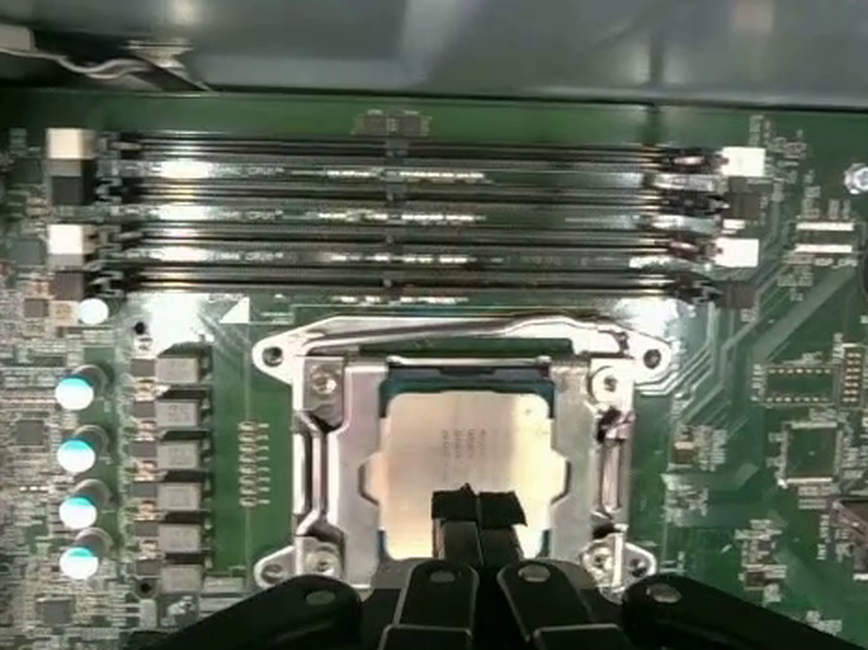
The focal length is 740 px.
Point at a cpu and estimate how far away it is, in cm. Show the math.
Location: (458, 437)
Endpoints: (365, 477), (566, 466)
Span in the image = √((566 − 365)² + (477 − 466)²) = 201 px
True span ≈ 5.0 cm
Distance = focal length × true span / span in the image = 740 × 5.0 / 201 = 18.4 cm
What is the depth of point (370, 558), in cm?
18.1
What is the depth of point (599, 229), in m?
0.183
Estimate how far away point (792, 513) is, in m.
0.197
